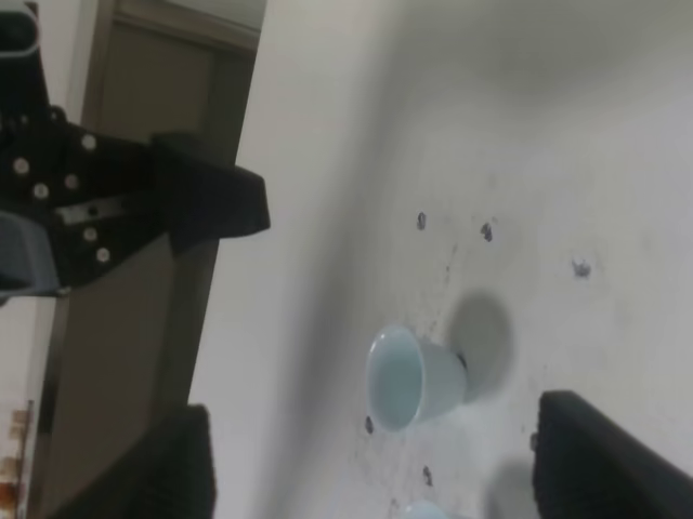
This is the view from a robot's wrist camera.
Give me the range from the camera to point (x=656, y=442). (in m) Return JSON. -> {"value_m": 0.248}
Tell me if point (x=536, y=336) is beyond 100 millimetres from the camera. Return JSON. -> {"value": true}
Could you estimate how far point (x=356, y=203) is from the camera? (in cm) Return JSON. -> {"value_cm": 49.4}
